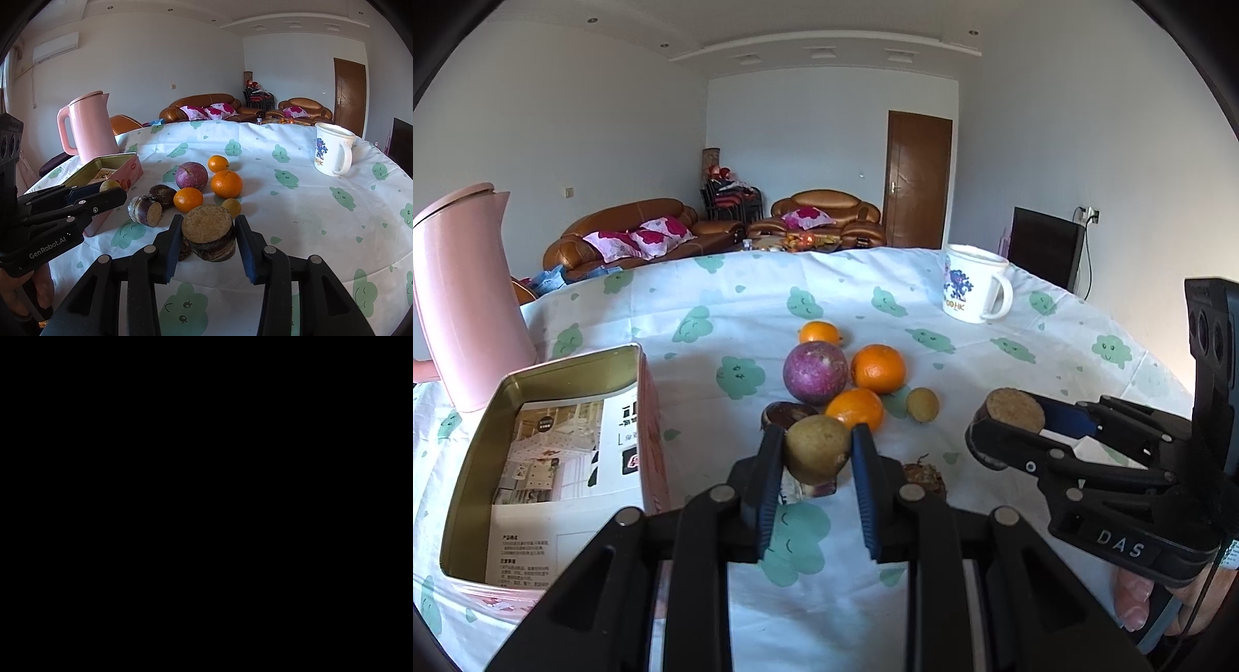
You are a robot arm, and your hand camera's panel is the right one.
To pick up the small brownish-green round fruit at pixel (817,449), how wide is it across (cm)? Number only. 2.2
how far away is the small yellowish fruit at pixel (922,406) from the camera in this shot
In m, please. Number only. 0.227
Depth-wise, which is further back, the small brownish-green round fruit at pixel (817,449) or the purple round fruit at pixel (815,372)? purple round fruit
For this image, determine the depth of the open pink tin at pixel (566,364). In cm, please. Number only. 20.8
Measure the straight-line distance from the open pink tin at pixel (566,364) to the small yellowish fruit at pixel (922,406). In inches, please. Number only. 11.6
